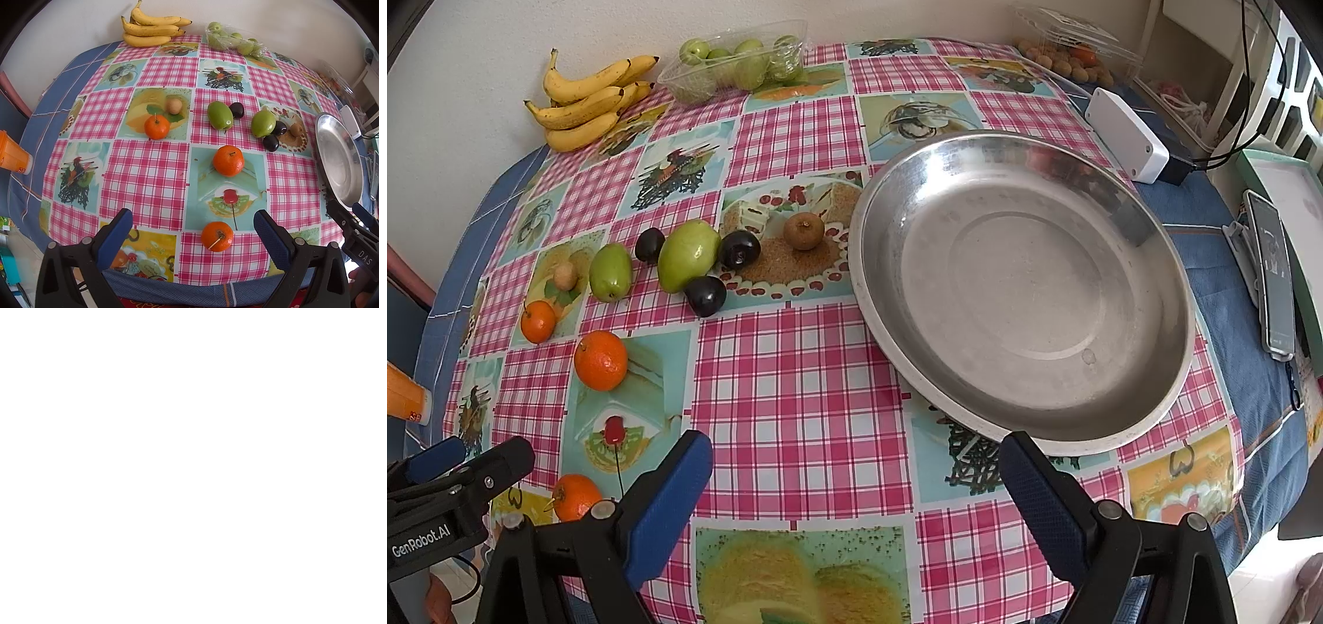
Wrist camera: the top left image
The spot at pixel column 203, row 286 appears at a camera distance of 14.0 cm.
Out of the brown kiwi-like fruit @ column 296, row 129 and the small orange @ column 217, row 236, closest to the camera is the small orange.
From the lens, the small tan fruit @ column 174, row 106 is about 20.8 cm away.
The Euclidean distance from the small tan fruit @ column 174, row 106 to the brown kiwi-like fruit @ column 296, row 129 measures 21.7 cm.
When the spot at pixel column 122, row 74 and the table @ column 151, row 170 are compared by camera distance, the farther is the spot at pixel column 122, row 74.
